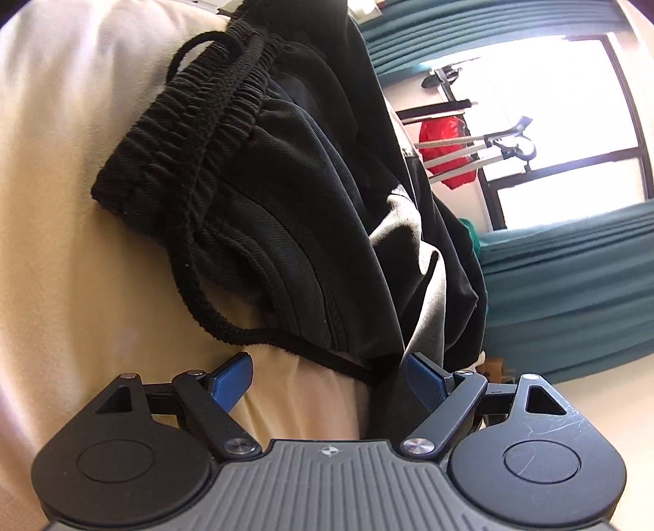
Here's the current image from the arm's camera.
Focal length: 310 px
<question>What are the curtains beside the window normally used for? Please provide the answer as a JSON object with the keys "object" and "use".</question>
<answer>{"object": "curtains", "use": "covering a window to block light and provide privacy"}</answer>
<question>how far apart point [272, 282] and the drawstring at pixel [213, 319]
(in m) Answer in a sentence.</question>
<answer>The drawstring at pixel [213, 319] lies at a distance from point [272, 282] of about 0.035 meters.</answer>
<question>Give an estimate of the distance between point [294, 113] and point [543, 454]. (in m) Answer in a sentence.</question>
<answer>The actual distance between point [294, 113] and point [543, 454] is close to 0.181 meters.</answer>
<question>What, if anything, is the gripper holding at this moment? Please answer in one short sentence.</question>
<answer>The gripper does not appear to be holding anything, as its jaws are open.</answer>
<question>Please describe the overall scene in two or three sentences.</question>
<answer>The photograph shows an indoor room in which dark clothing lies on a pale, cream-coloured fabric surface. A bright window framed by blue-green curtains appears in the background, with a red item and several slender rods near it, and the room appears tilted sideways. The two jaws of a gripper are visible along the lower edge.</answer>
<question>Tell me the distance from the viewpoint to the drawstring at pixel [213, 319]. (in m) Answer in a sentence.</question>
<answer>The image puts the drawstring at pixel [213, 319] at a depth of 0.126 meters.</answer>
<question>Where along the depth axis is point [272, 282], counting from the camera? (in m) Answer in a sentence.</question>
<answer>Point [272, 282] is at a depth of 0.148 meters.</answer>
